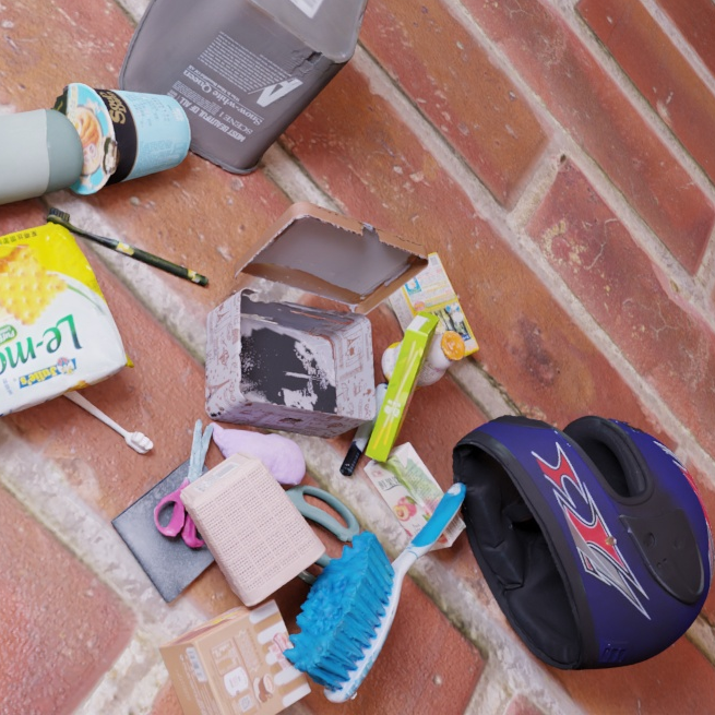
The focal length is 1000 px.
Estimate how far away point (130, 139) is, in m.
0.993
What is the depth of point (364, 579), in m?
0.984
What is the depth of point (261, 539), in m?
0.897
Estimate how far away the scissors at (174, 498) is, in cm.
99.6
